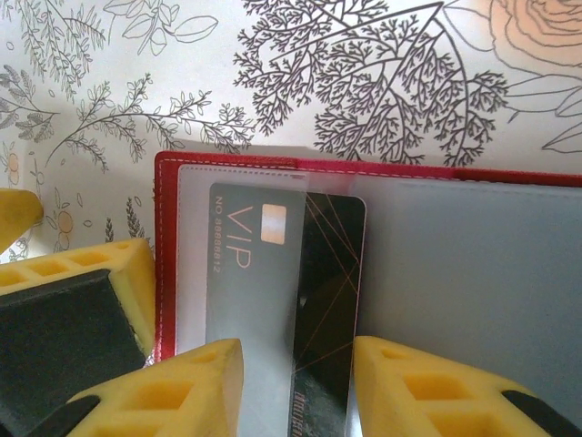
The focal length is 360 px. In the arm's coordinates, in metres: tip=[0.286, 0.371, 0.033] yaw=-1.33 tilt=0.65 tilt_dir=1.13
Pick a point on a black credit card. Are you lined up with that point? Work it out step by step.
Black credit card: pixel (327, 301)
Where the gripper would land if lowered straight down: (316, 339)
Offset right in the image ≈ 0.004 m
Offset up in the image ≈ 0.011 m
Image right, in the arm's axes = (cos(yaw), sin(yaw)) = (cos(-1.33), sin(-1.33)) = (0.238, -0.971)
Image up, in the arm's axes = (-sin(yaw), cos(yaw)) = (0.971, 0.238)
Move = offset right × image right + offset up × image up = 0.004 × (0.238, -0.971) + 0.011 × (0.971, 0.238) = (0.012, -0.001) m
Goal = tip + move = (0.286, 0.371) + (0.012, -0.001) = (0.298, 0.370) m
Distance to move = √(0.012² + (-0.001)²) = 0.012 m
Lined up (within 0.02 m)? 0.012 < 0.02, so yes
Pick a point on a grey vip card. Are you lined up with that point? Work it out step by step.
Grey vip card: pixel (241, 264)
Where the gripper would land if lowered straight down: (316, 339)
Offset right in the image ≈ -0.026 m
Offset up in the image ≈ 0.020 m
Image right, in the arm's axes = (cos(yaw), sin(yaw)) = (cos(-1.33), sin(-1.33)) = (0.238, -0.971)
Image up, in the arm's axes = (-sin(yaw), cos(yaw)) = (0.971, 0.238)
Move = offset right × image right + offset up × image up = -0.026 × (0.238, -0.971) + 0.020 × (0.971, 0.238) = (0.013, 0.030) m
Goal = tip + move = (0.286, 0.371) + (0.013, 0.030) = (0.299, 0.401) m
Distance to move = √(0.013² + 0.030²) = 0.033 m
Lined up (within 0.02 m)? 0.033 ≥ 0.02, so no
